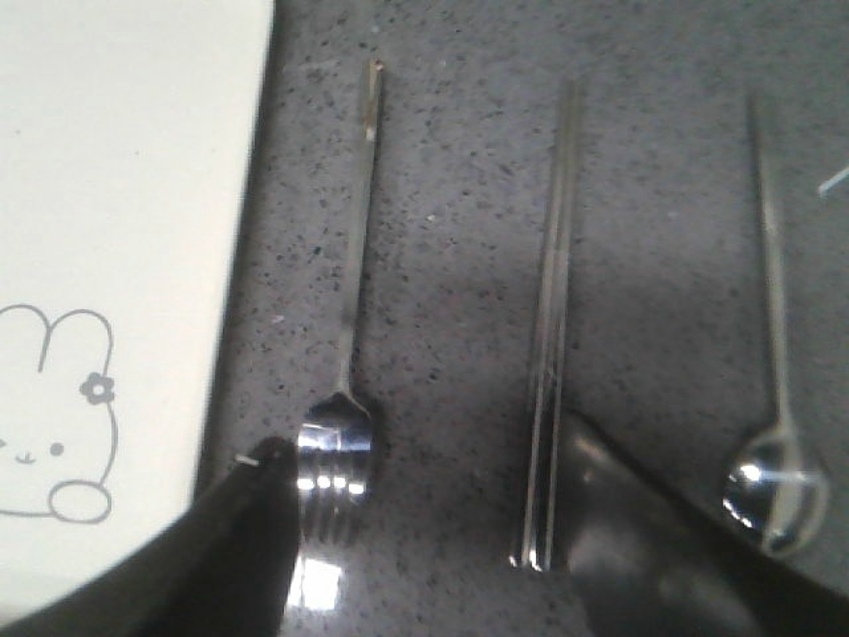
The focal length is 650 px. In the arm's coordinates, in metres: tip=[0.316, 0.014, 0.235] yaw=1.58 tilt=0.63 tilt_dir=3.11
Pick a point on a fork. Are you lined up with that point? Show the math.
Fork: pixel (346, 332)
Where the gripper would land, going straight down: (426, 483)
Error right in the image ≈ -0.029 m
Error up in the image ≈ 0.054 m
Image right, in the arm's axes = (cos(yaw), sin(yaw)) = (cos(1.58), sin(1.58)) = (-0.009, 1.000)
Image up, in the arm's axes = (-sin(yaw), cos(yaw)) = (-1.000, -0.009)
Move = error right × image right + error up × image up = -0.029 × (-0.009, 1.000) + 0.054 × (-1.000, -0.009) = (-0.054, -0.029) m
New position = tip + move = (0.316, 0.014) + (-0.054, -0.029) = (0.262, -0.015) m
Distance to move = √((-0.054)² + (-0.029)²) = 0.061 m
Lined up (within 0.02 m)? 0.061 ≥ 0.02, so no
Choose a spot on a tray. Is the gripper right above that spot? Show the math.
Tray: pixel (120, 201)
Where the gripper would land, going straight down: (426, 483)
Error right in the image ≈ -0.114 m
Error up in the image ≈ 0.105 m
Image right, in the arm's axes = (cos(yaw), sin(yaw)) = (cos(1.58), sin(1.58)) = (-0.009, 1.000)
Image up, in the arm's axes = (-sin(yaw), cos(yaw)) = (-1.000, -0.009)
Move = error right × image right + error up × image up = -0.114 × (-0.009, 1.000) + 0.105 × (-1.000, -0.009) = (-0.104, -0.115) m
New position = tip + move = (0.316, 0.014) + (-0.104, -0.115) = (0.212, -0.101) m
Distance to move = √((-0.104)² + (-0.115)²) = 0.155 m
Lined up (within 0.02 m)? 0.155 ≥ 0.02, so no
